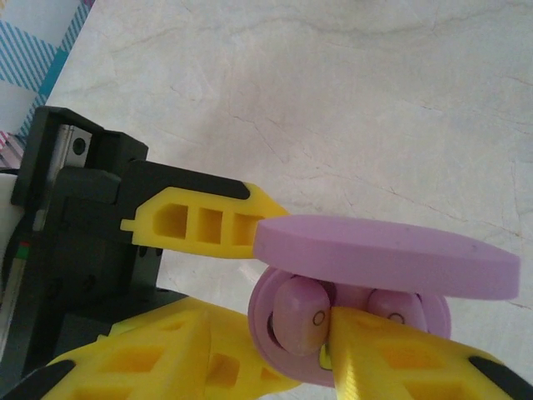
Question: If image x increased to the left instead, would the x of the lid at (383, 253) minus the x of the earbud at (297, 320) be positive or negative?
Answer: Negative

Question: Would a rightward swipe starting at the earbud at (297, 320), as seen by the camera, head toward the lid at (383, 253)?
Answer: Yes

